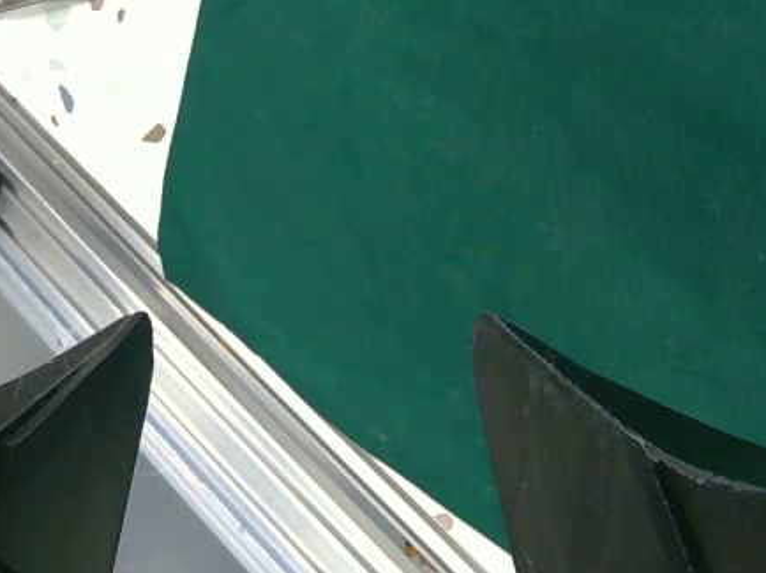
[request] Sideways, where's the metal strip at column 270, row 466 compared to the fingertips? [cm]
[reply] left 2.3 cm
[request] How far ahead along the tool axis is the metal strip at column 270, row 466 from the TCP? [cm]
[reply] 5.9 cm
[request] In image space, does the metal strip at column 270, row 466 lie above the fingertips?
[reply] no
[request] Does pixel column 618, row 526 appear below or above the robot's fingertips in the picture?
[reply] below
